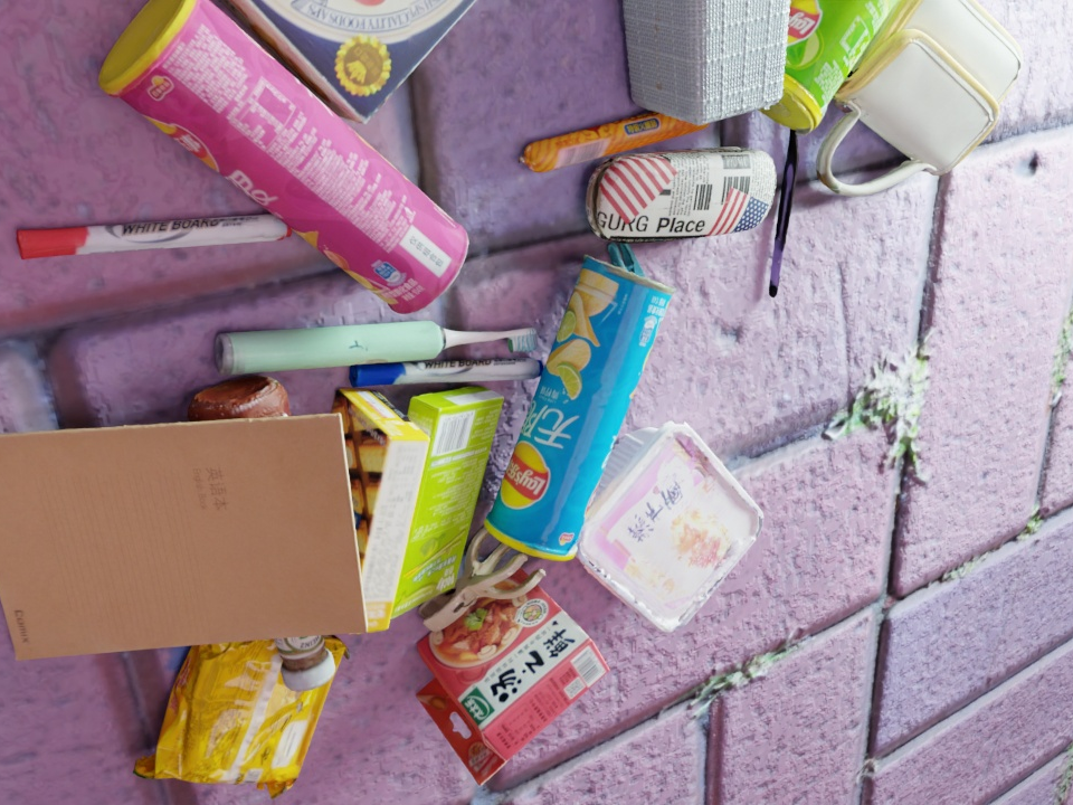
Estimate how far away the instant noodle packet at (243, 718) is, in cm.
70.8
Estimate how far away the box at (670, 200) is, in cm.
75.6
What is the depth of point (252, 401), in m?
0.617
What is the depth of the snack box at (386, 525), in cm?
67.5
